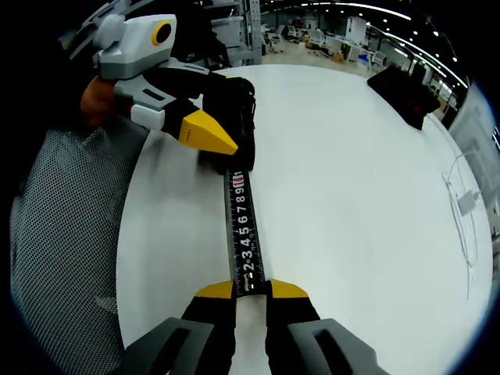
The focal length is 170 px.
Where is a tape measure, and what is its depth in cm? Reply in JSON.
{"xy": [245, 257], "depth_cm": 11.1}
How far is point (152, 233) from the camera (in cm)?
14.6
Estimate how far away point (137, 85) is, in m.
0.099
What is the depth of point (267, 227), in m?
0.143
